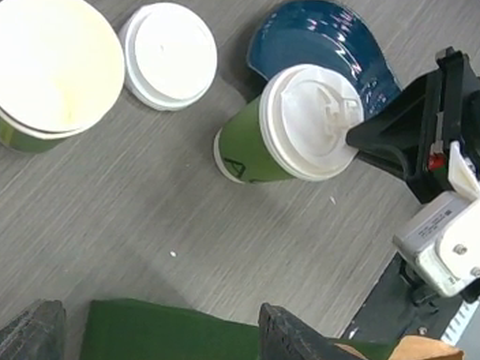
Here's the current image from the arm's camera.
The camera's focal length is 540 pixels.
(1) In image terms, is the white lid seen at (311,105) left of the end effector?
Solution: No
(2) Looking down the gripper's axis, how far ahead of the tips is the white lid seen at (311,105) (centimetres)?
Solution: Close to 25.9 centimetres.
